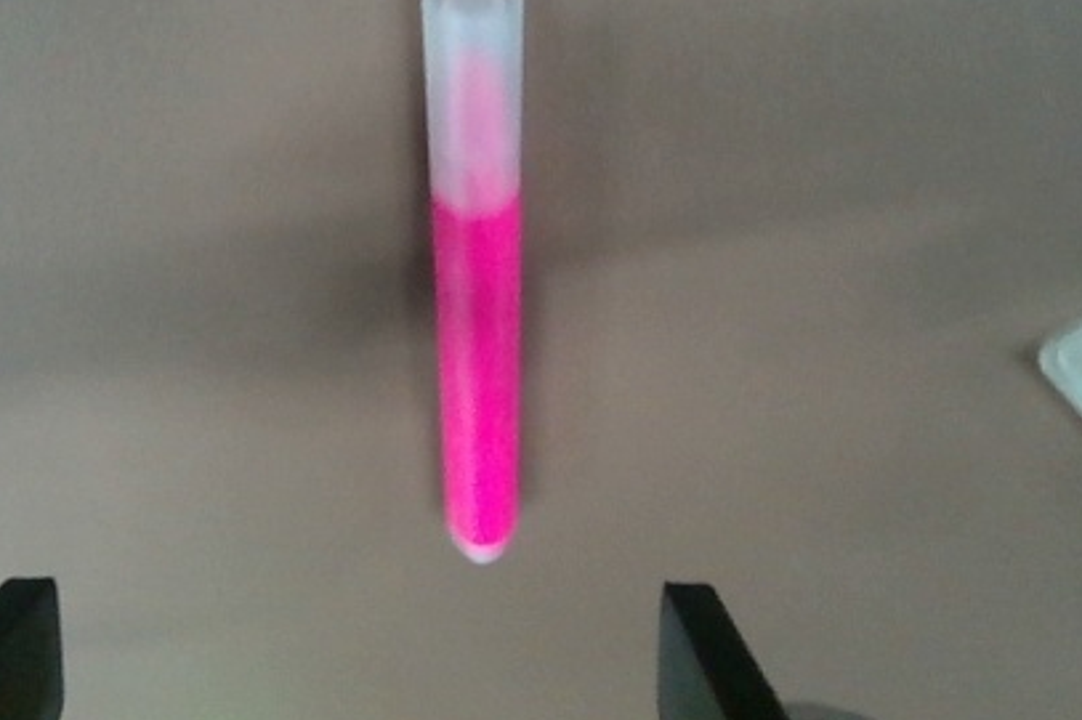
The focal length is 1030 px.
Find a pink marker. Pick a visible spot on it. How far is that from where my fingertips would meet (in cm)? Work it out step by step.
Where the fingertips would meet: at (359, 647), depth ~ 16.4 cm
Pink marker: at (474, 19), depth ~ 15.9 cm
Ahead = object depth - fingertip depth = 15.9 - 16.4 = -0.5 cm
Right of the fingertips ~ 1.8 cm
Down from the fingertips ~ -9.9 cm
Total distance = sqrt(ahead**2 + right**2 + down**2) = sqrt((-0.5)**2 + 1.8**2 + (-9.9)**2) = 10.1 cm
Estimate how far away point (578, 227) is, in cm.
19.0
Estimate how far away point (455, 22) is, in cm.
15.9
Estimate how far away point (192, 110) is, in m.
0.176
